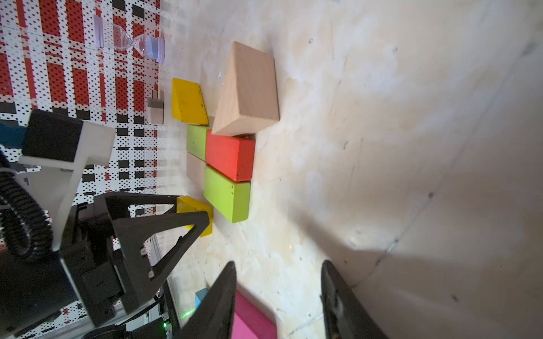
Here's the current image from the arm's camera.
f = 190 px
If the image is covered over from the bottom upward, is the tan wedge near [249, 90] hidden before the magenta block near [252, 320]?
No

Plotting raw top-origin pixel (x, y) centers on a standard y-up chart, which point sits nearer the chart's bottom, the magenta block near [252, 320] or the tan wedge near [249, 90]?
The tan wedge

